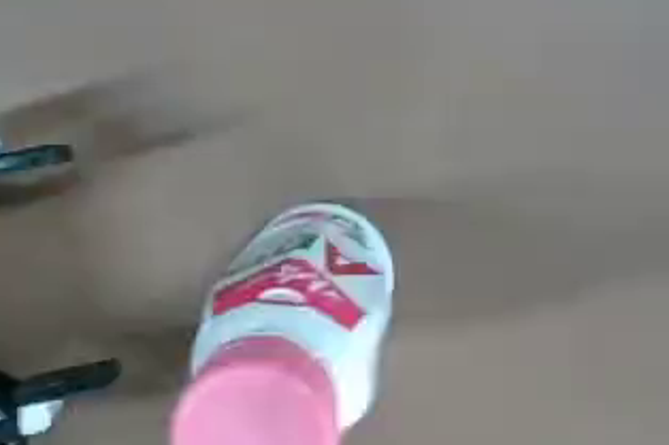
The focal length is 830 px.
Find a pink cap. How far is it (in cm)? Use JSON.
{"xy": [254, 420], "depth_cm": 19.0}
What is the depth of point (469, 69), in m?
0.380
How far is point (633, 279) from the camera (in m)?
0.388
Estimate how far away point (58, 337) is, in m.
0.401
